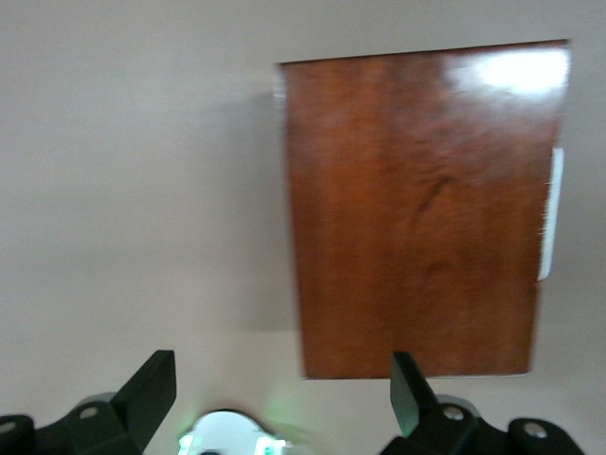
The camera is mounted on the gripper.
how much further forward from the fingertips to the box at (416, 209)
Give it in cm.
About 20.8 centimetres.

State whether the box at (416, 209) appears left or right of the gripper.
Should be right.

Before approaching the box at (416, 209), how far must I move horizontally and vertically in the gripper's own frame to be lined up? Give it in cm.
Shift 12.0 centimetres right and 6.6 centimetres up.

